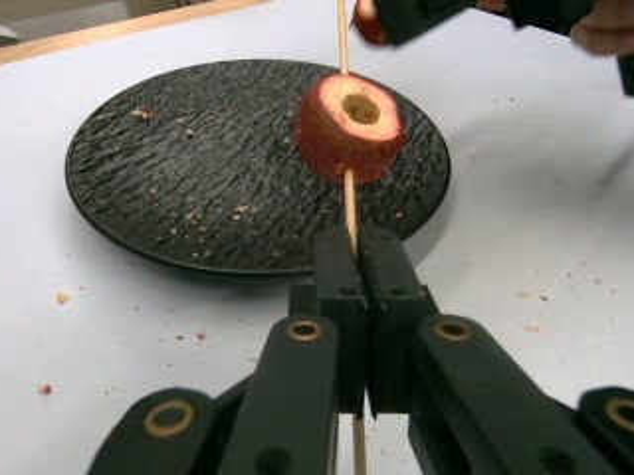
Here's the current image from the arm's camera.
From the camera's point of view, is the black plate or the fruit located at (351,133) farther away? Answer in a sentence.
In this photo, of the fruit located at (351,133) and the black plate, the more distant one is the black plate.

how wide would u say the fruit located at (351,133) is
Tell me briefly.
The fruit located at (351,133) measures 2.4 centimetres across.

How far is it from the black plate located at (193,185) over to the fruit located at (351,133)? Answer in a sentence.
The black plate located at (193,185) and the fruit located at (351,133) are 15.3 centimetres apart.

